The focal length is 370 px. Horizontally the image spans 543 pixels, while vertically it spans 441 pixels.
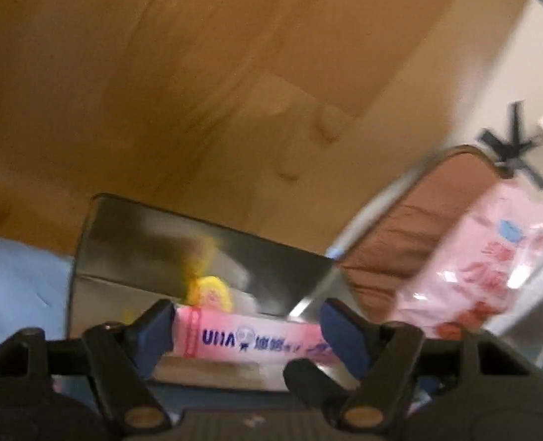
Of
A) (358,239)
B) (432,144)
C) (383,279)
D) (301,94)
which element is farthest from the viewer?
(383,279)

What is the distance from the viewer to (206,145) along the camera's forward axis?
270 mm

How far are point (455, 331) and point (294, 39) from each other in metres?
0.361

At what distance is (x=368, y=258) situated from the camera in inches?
15.92

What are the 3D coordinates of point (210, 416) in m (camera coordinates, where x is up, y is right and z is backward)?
(-0.035, -0.011, -0.058)

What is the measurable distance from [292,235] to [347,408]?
1.025 ft

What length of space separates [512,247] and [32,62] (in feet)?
1.463

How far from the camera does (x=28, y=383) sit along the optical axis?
59 millimetres

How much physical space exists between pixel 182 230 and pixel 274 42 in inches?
5.43

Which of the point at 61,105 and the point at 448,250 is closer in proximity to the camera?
the point at 61,105

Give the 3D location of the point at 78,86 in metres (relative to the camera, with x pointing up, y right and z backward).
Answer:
(0.090, -0.127, -0.209)

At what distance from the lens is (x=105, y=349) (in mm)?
80

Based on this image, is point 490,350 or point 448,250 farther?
point 448,250

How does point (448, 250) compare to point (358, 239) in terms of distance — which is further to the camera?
point (358, 239)

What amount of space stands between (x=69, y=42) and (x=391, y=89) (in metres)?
0.229

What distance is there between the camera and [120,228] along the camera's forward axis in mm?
223

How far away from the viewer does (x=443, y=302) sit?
1.178ft

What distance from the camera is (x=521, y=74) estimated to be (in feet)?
0.971

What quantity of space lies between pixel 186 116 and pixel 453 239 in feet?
0.945

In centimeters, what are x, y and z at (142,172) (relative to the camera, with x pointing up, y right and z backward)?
(3.8, -10.0, -27.4)

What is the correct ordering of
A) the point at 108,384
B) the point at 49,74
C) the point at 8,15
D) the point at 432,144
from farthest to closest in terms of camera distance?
1. the point at 432,144
2. the point at 49,74
3. the point at 8,15
4. the point at 108,384

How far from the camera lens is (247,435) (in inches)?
2.14

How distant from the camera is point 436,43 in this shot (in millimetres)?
233
